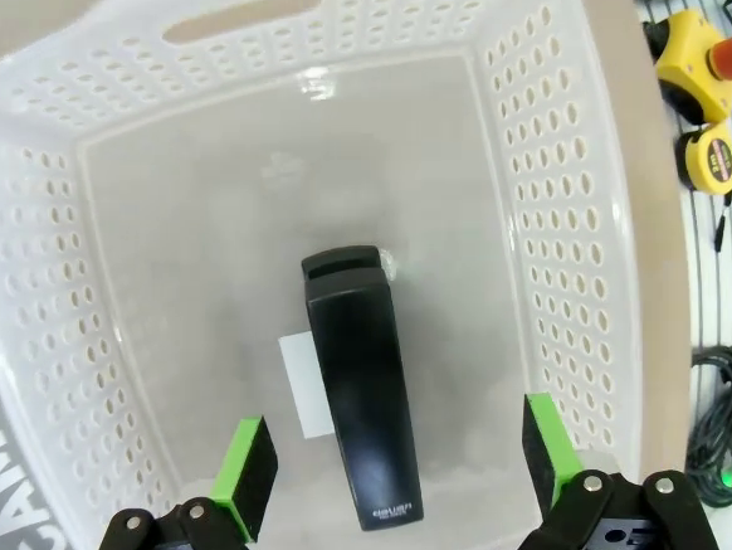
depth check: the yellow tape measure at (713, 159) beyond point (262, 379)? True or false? true
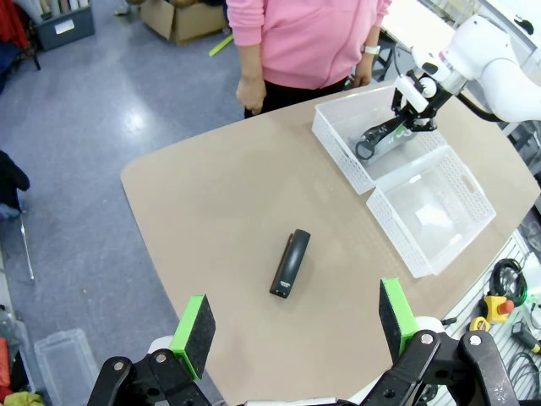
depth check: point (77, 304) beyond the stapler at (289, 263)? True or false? true
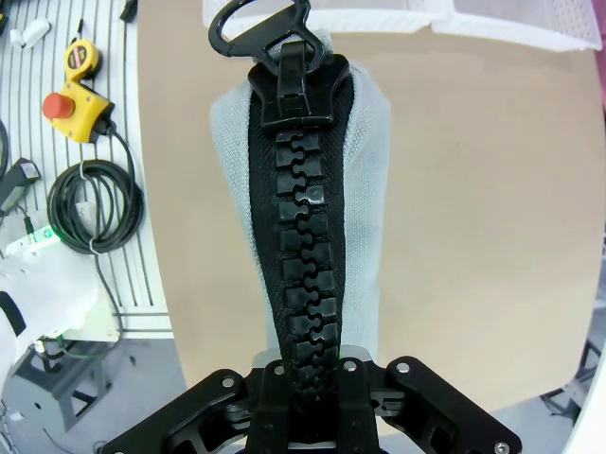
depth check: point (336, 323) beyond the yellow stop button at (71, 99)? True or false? false
